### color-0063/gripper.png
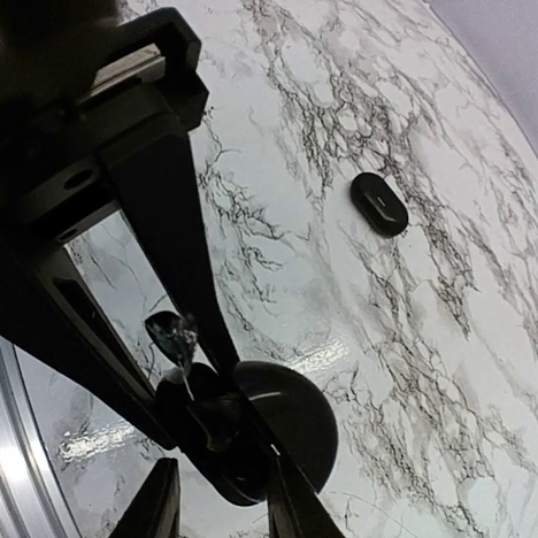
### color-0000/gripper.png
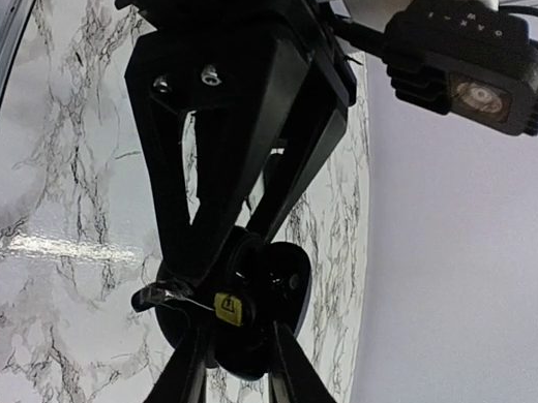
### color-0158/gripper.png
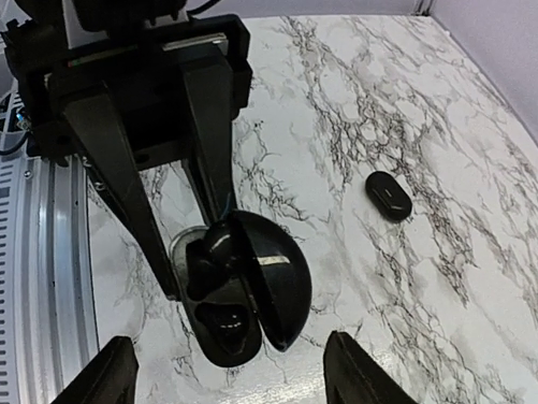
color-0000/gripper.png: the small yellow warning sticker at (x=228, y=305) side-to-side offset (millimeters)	left: 3
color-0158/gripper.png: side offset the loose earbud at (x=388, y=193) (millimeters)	right: 183
